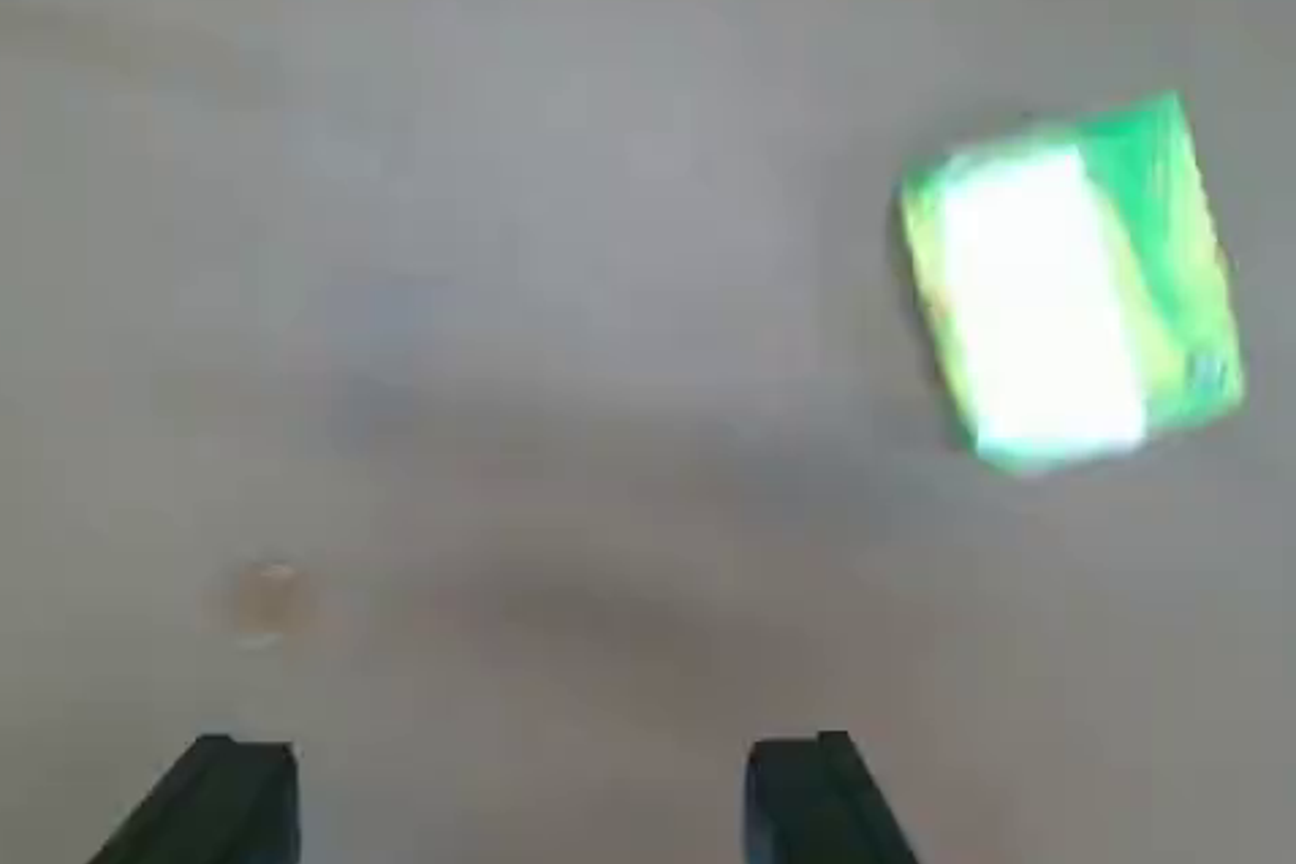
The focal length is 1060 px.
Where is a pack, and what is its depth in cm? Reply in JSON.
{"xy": [1069, 281], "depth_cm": 41.4}
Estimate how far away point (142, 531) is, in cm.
47.7
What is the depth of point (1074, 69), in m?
0.456
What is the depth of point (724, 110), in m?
0.457
